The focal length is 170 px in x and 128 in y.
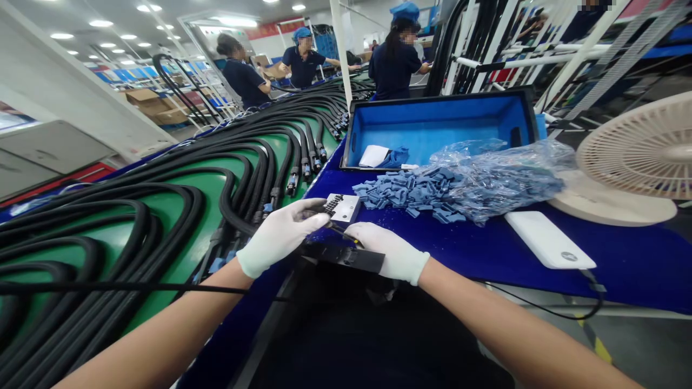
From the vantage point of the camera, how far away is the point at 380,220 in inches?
17.82

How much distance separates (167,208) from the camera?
781mm

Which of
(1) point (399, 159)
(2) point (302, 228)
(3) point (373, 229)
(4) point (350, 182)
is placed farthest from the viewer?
(1) point (399, 159)

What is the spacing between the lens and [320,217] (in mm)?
279

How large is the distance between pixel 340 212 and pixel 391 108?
65.9 centimetres

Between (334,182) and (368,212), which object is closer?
(368,212)

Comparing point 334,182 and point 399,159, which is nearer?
point 334,182

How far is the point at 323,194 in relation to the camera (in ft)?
1.956

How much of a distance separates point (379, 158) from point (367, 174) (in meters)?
0.193

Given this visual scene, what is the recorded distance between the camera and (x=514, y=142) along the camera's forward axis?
24.81 inches

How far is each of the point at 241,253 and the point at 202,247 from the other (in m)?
0.468

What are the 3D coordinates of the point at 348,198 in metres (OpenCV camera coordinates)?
(-0.006, 0.015, 0.452)

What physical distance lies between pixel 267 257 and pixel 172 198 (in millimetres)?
1039

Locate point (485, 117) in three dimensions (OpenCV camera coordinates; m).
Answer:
(0.570, -0.432, 0.719)

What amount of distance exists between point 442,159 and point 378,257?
0.667 metres

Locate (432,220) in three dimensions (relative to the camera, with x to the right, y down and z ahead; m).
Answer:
(0.206, 0.088, 0.431)

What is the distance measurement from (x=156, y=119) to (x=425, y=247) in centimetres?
1099.5

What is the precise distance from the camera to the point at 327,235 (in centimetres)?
43.8

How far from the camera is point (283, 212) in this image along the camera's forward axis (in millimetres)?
273

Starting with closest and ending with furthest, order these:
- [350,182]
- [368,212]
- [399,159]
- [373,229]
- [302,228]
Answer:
1. [302,228]
2. [373,229]
3. [368,212]
4. [350,182]
5. [399,159]

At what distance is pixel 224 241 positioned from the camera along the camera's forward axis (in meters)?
0.464

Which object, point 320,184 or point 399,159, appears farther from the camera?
point 399,159

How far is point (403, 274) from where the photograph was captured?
0.252 metres
